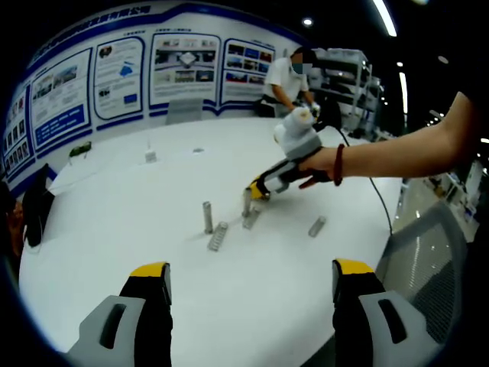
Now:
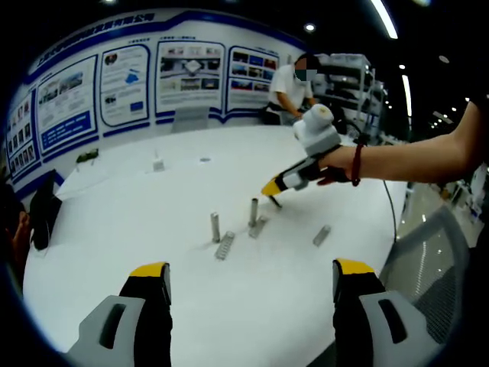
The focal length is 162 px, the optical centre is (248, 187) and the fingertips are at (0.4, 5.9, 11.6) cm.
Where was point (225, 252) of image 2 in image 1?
[218, 244]
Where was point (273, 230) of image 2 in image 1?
[268, 221]
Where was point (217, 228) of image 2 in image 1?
[209, 219]
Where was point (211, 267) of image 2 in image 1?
[204, 260]
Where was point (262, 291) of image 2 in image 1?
[257, 285]
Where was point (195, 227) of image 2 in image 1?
[187, 218]
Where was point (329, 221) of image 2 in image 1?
[324, 212]
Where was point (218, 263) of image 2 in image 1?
[211, 255]
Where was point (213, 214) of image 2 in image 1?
[205, 203]
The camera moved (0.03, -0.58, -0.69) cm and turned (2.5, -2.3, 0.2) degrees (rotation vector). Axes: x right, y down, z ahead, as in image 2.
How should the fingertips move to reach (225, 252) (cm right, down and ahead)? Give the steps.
In image 1: (218, 244)
Lens distortion: small
Without the rotation = (218, 244) rotated by (-2.5, 2.3, -0.2) degrees = (224, 252)
Parallax in x = 224 - 225 = -1 px, too small to triangulate
Estimated depth ≈ 24.0 cm
Right of the camera ≈ -3.6 cm
Down from the camera ≈ 10.3 cm
Offset = (right, down, depth) - fingertips = (-3.6, 10.3, 24.0) - (0.4, 5.9, 11.6) = (-4.0, 4.4, 12.4) cm
If I closed now, would that point be between the fingertips? no
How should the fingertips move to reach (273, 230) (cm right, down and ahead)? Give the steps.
In image 1: (268, 221)
Lens distortion: small
Without the rotation = (268, 221) rotated by (-2.5, 2.3, -0.2) degrees = (275, 229)
Parallax in x = 275 - 273 = 2 px, too small to triangulate
Estimated depth ≈ 29.3 cm
Right of the camera ≈ 4.7 cm
Down from the camera ≈ 8.0 cm
Offset = (right, down, depth) - fingertips = (4.7, 8.0, 29.3) - (0.4, 5.9, 11.6) = (4.3, 2.1, 17.7) cm
If I closed now, would that point be between the fingertips? no
